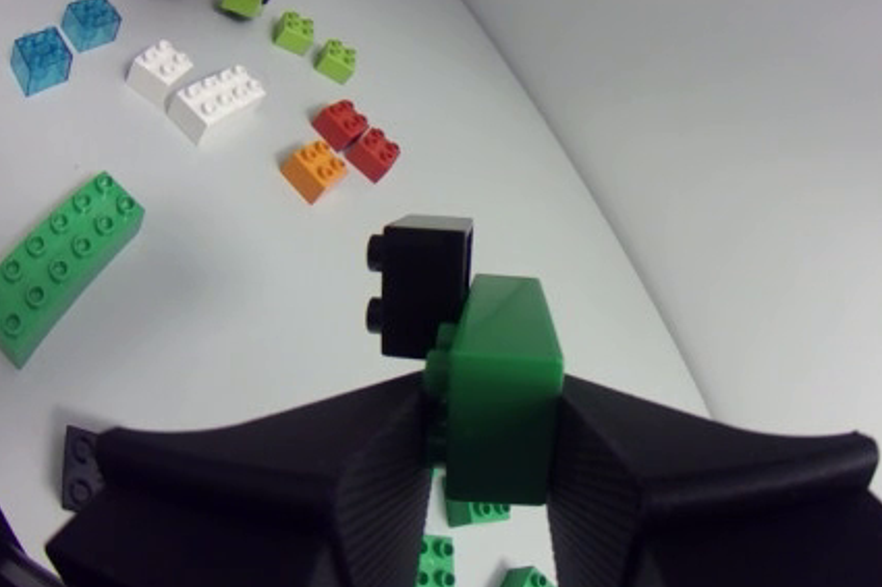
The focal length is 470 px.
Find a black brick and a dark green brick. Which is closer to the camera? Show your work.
Black brick: at (420, 283), depth: about 10.6 cm
Dark green brick: at (511, 372), depth: about 7.5 cm
Compare the depths: 7.5 < 10.6
Answer: dark green brick
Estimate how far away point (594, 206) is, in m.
0.740
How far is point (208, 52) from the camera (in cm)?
27.6
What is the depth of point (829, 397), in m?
0.577
